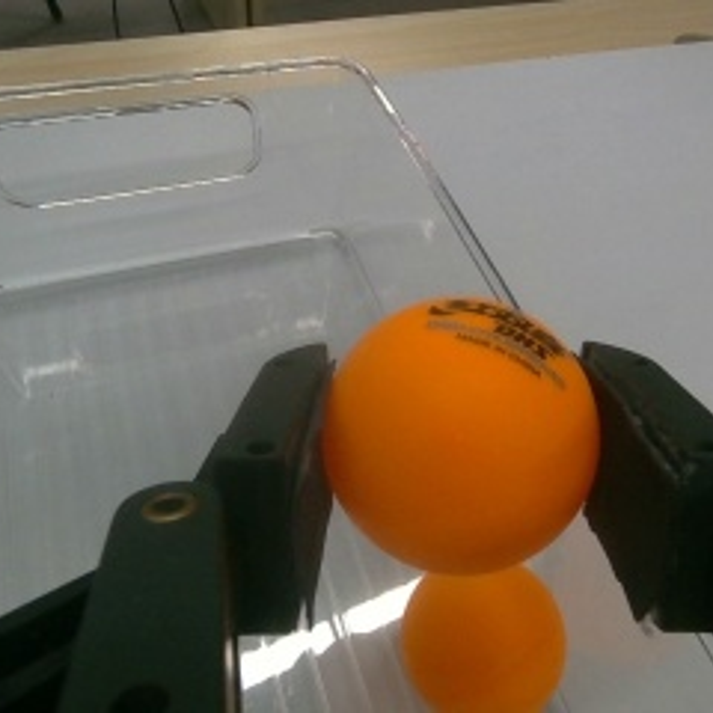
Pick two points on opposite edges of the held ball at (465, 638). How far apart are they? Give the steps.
True size ≈ 4.0 cm
Edge pixels: (399, 638), (562, 638)
Size in pixels = 562 − 399 = 163 px
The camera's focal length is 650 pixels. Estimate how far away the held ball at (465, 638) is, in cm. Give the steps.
Distance from the camera = focal length × true size ÷ size in pixels = 650 × 4.0 ÷ 163 = 16.0 cm
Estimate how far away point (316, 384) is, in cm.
9.1
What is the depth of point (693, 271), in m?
0.29
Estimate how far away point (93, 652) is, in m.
0.05
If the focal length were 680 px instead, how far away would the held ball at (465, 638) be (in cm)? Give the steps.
Distance from the camera = focal length × true size ÷ size in pixels = 680 × 4.0 ÷ 163 = 16.7 cm
